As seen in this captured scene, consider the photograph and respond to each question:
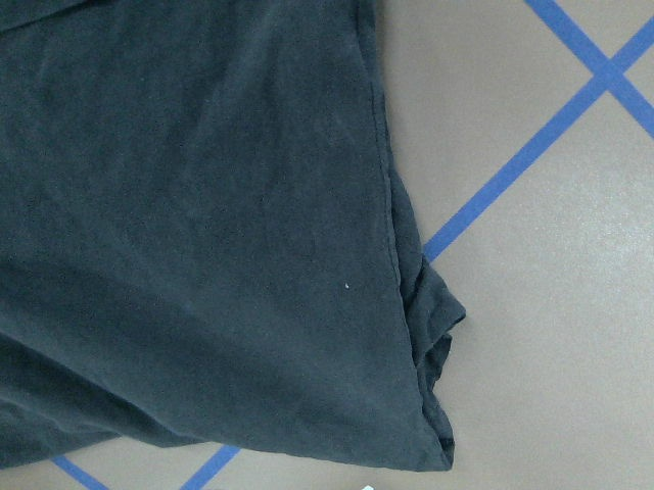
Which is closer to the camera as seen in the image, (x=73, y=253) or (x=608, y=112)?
(x=608, y=112)

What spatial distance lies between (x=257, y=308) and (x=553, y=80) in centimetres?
19.5

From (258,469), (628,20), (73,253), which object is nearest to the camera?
(628,20)

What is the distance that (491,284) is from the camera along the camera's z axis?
0.869ft

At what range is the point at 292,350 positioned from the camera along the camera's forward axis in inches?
10.29

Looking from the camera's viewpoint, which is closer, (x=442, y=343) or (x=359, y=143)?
(x=359, y=143)

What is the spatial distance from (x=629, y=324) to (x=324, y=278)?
0.174 metres

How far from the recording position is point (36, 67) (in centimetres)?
25.1

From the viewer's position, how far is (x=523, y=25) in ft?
0.771

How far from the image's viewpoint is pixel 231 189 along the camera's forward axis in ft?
0.836

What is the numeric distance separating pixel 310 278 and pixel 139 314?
0.101 metres

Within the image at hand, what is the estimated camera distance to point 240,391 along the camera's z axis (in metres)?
0.269

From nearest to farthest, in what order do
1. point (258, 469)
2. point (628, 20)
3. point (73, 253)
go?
point (628, 20), point (73, 253), point (258, 469)

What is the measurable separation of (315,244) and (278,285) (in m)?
0.030

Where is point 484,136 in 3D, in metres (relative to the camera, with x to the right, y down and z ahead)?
(0.082, -0.056, 0.248)

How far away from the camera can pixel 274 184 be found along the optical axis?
25.2 cm

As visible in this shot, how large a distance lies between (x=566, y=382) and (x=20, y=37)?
0.357 meters

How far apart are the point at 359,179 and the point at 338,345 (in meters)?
0.090

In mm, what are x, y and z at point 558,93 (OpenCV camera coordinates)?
(117, -77, 241)

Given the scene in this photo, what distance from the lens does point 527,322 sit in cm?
26.9

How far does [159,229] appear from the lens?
0.262 m

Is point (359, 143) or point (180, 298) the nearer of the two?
point (359, 143)

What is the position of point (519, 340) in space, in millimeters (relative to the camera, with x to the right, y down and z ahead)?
(110, 56, 271)
